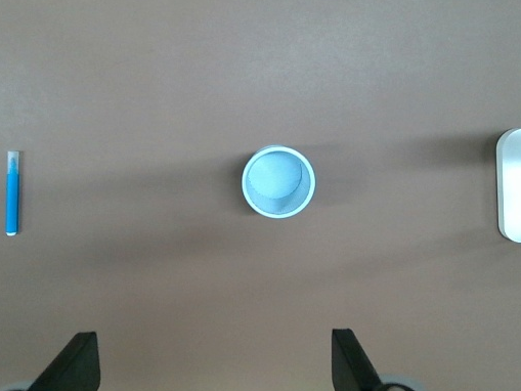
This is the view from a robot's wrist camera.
> Please report the up or down distance, in the wrist camera image, between the gripper's pointing line and the blue cup at (x=278, y=181).
up by 2.7 centimeters
> The blue cup at (x=278, y=181) — how far ahead of the fingertips along the approach axis?
42.5 centimeters
> Which way is the blue cup at (x=278, y=181), left or right of the gripper jaws?
right
